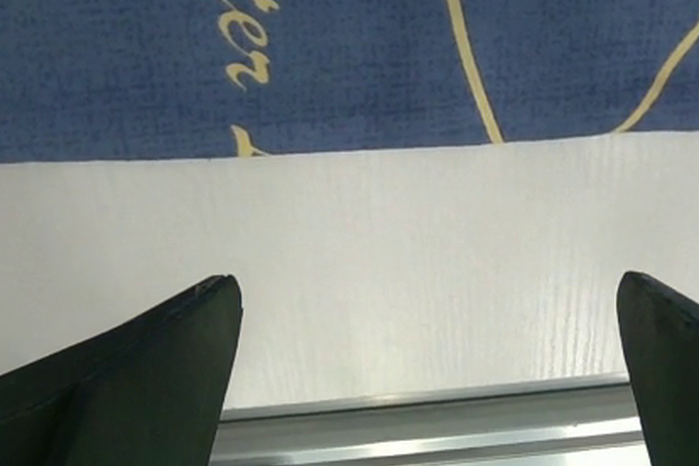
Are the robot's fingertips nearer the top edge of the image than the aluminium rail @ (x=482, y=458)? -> yes
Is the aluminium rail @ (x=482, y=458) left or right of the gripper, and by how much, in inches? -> right: 1.1 inches
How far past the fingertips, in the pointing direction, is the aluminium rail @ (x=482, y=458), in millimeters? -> 32 millimeters
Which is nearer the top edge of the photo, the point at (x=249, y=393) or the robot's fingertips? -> the robot's fingertips
